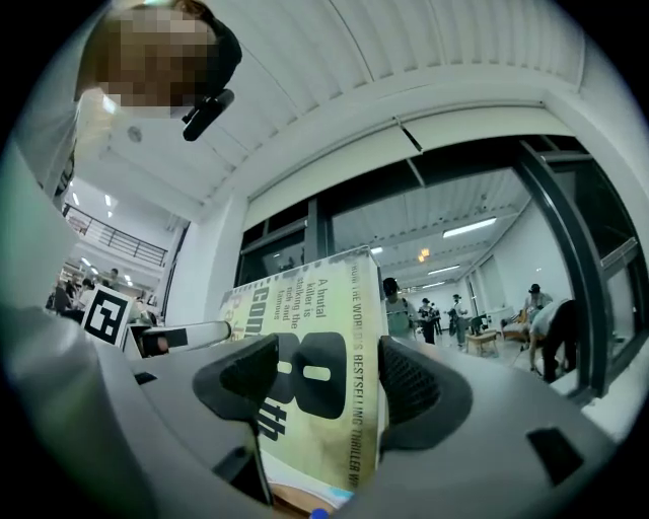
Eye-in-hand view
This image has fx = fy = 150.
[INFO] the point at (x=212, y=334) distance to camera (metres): 0.149
